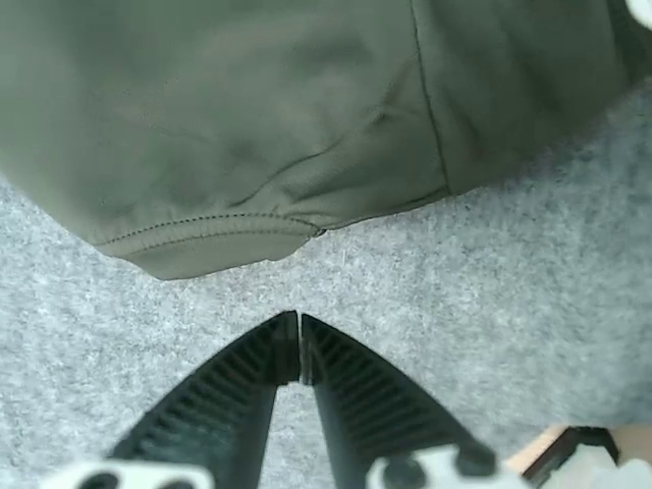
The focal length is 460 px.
Estimate the camera's range to pixel (625, 15). Roughly is fine. Spell it out.
one hundred forty-two millimetres

Estimate the camera's range to pixel (238, 209). Roughly is fine. Spell it out.
one hundred sixty-five millimetres

Estimate the camera's range to pixel (125, 239). Roughly is fine. Spell it out.
one hundred sixty-eight millimetres

